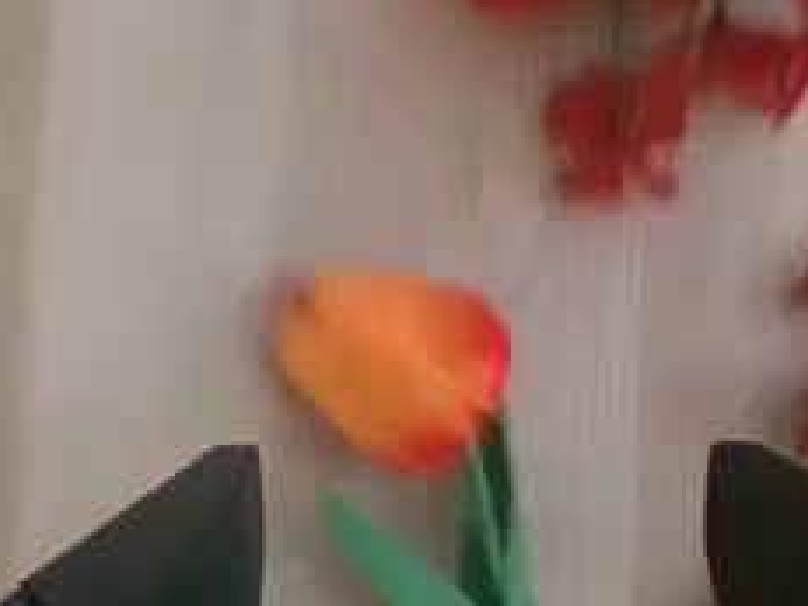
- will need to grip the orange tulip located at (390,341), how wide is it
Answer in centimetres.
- Close to 4.3 centimetres.
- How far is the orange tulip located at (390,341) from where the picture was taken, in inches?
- Approximately 7.9 inches.
